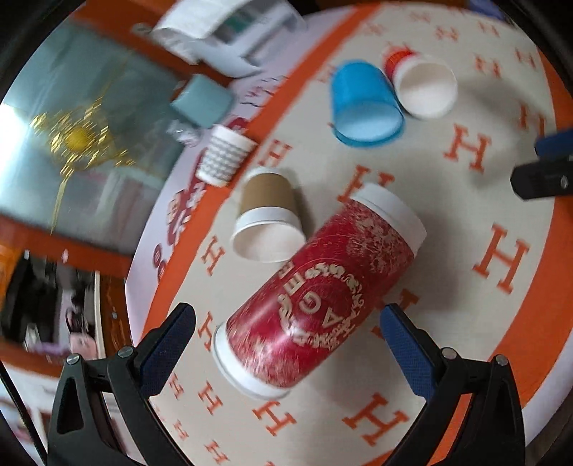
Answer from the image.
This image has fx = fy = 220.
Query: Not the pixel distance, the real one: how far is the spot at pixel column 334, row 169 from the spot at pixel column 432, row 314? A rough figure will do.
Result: Estimated: 19 centimeters.
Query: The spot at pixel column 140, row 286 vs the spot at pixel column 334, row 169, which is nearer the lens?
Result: The spot at pixel column 334, row 169 is nearer the lens.
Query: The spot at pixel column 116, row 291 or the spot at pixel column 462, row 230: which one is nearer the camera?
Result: Should be the spot at pixel column 462, row 230.
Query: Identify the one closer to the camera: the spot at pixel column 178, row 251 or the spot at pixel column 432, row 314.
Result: Pretty sure it's the spot at pixel column 432, row 314.
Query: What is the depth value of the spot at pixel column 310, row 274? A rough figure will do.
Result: About 14 centimeters.
